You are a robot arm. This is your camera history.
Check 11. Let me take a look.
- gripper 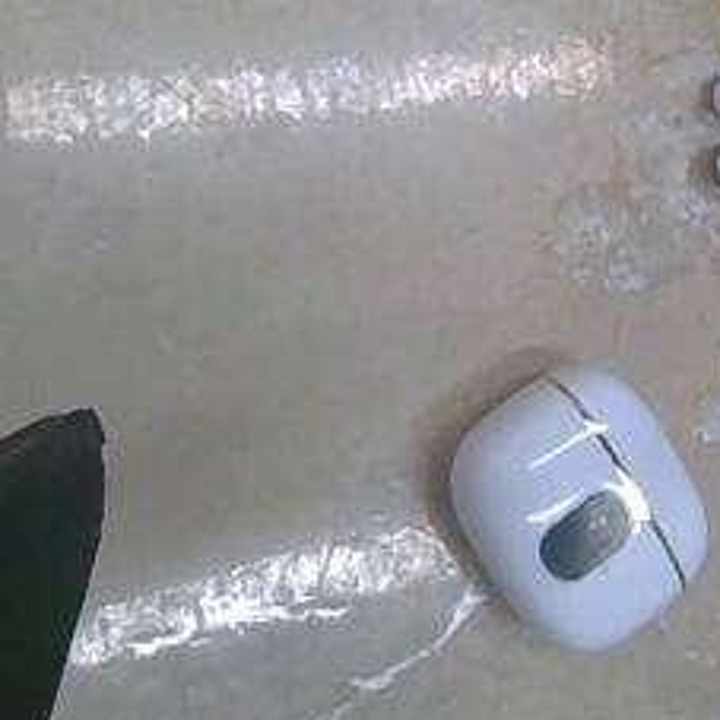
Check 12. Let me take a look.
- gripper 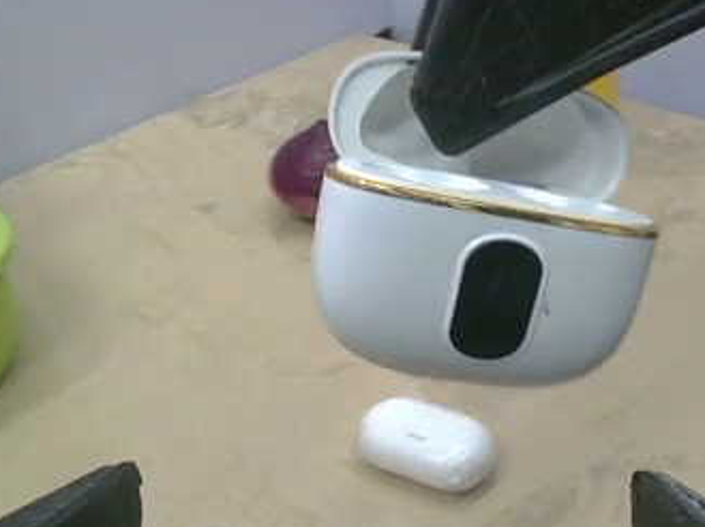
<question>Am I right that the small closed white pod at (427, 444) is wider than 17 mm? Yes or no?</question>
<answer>Yes.</answer>
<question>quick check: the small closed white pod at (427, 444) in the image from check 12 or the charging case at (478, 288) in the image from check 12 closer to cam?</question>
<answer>The charging case is closest.</answer>
